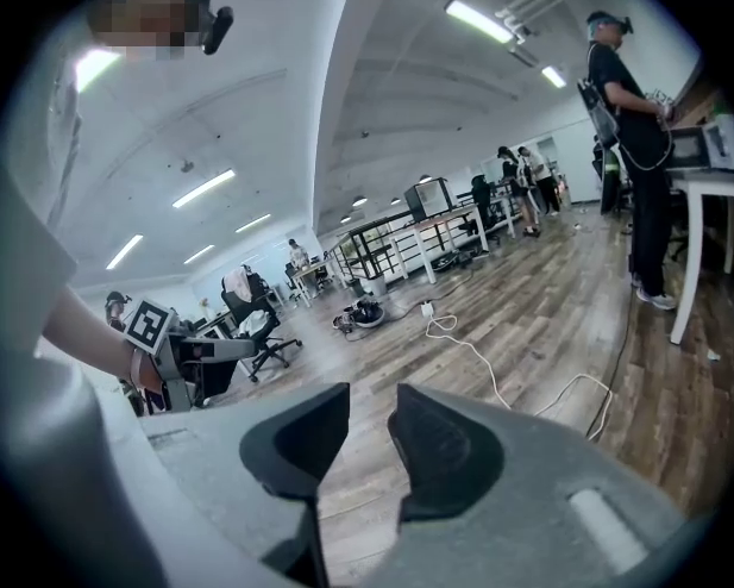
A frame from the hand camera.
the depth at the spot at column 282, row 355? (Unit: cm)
205.9 cm
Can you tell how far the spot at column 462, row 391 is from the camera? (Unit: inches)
29.4 in
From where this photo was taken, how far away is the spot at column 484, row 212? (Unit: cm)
242.5 cm
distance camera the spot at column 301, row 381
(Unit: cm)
139.6 cm
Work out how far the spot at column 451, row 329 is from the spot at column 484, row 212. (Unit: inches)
92.7 in
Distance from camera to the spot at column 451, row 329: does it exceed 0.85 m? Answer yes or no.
yes
